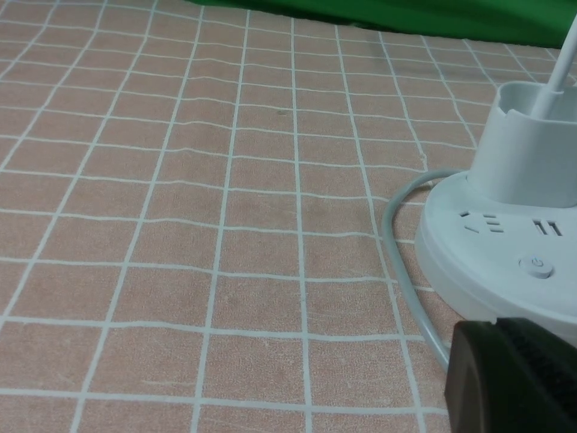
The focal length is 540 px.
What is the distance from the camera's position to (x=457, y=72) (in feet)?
1.81

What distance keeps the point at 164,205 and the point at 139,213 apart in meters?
0.02

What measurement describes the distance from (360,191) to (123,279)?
170mm

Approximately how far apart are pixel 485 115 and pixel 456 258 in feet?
0.79

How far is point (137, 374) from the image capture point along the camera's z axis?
0.811 ft

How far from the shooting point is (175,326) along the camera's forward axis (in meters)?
0.27

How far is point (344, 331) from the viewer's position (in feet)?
0.91

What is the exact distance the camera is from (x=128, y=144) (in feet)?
1.30

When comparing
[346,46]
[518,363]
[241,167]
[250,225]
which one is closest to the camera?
[518,363]

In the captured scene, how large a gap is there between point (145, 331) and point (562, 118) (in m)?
0.27

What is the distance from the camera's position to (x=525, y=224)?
12.17 inches

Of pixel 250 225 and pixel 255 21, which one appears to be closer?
pixel 250 225

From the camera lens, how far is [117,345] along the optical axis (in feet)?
0.85

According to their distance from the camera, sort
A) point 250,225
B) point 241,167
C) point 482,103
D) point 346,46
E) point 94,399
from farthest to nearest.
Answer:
point 346,46 → point 482,103 → point 241,167 → point 250,225 → point 94,399

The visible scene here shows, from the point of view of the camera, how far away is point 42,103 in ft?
1.41

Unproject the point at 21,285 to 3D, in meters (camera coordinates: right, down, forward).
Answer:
(-0.139, 0.036, 0.283)

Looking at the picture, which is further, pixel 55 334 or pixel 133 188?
pixel 133 188

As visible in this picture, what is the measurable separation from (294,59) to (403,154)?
0.600ft

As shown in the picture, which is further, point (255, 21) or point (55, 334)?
point (255, 21)

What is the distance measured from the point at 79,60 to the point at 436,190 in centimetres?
34.6

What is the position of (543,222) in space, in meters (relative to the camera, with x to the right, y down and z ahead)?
(0.147, 0.003, 0.313)

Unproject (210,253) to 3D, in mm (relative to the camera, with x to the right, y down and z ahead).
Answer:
(-45, 21, 313)

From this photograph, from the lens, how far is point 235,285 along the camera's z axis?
0.29m
